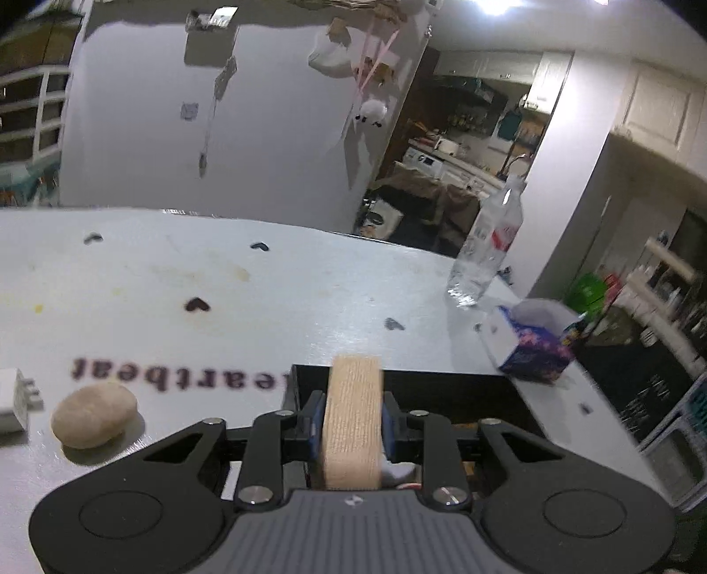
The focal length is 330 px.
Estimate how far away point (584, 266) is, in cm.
153.5
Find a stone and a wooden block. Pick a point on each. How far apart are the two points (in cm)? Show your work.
Stone: at (96, 411), depth ≈ 16.1 cm
Wooden block: at (352, 449), depth ≈ 11.0 cm
Gap across the image ≈ 16.6 cm
Depth gap = 16.1 − 11.0 = 5.1 cm
Distance = √(gap across the image² + depth gap²) = √(16.6² + 5.1²) = 17.4 cm
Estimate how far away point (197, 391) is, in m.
0.24
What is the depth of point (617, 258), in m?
1.48
